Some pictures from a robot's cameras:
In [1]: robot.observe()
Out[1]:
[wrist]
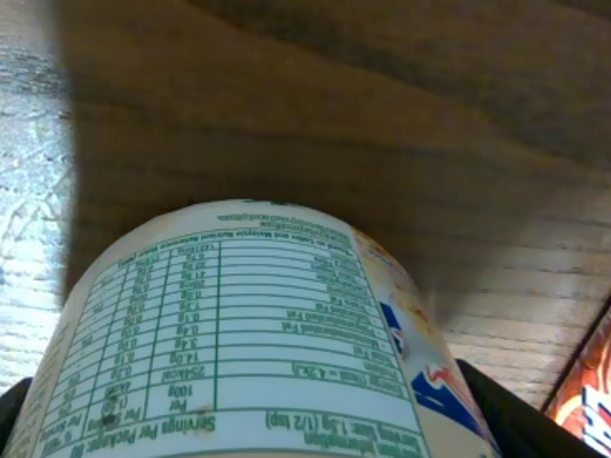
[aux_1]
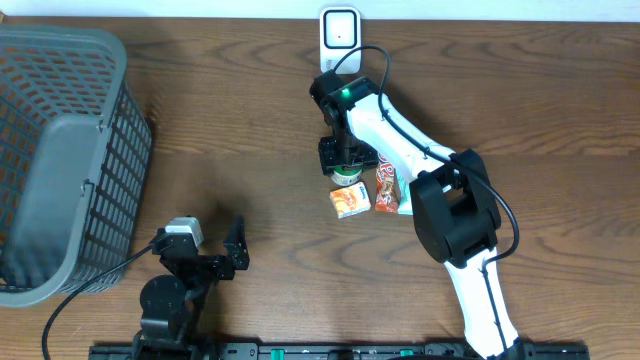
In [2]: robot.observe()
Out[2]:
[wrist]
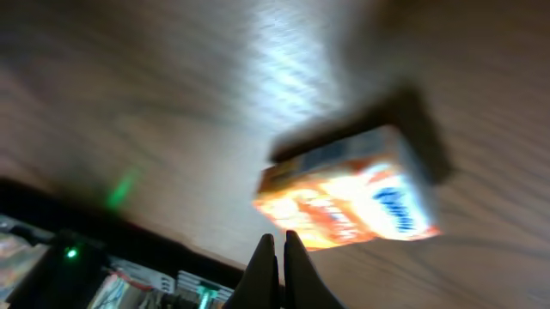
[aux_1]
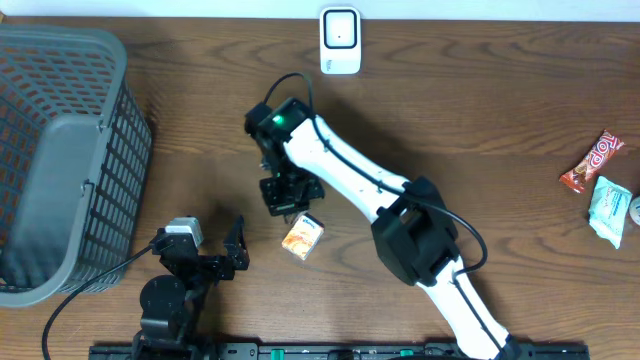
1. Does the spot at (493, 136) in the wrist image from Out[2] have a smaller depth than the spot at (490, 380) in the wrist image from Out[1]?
no
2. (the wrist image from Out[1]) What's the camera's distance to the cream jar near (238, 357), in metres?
0.066
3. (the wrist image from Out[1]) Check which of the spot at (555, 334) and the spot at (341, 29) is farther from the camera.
spot at (555, 334)
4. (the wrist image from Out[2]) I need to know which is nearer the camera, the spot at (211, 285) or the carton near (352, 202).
carton near (352, 202)
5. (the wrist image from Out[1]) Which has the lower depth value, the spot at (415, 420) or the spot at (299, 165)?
spot at (415, 420)
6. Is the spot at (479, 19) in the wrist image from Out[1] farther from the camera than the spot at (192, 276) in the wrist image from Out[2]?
no
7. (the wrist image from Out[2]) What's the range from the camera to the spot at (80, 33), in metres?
0.125
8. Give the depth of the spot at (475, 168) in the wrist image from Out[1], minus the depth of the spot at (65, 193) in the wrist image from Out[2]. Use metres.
-0.167
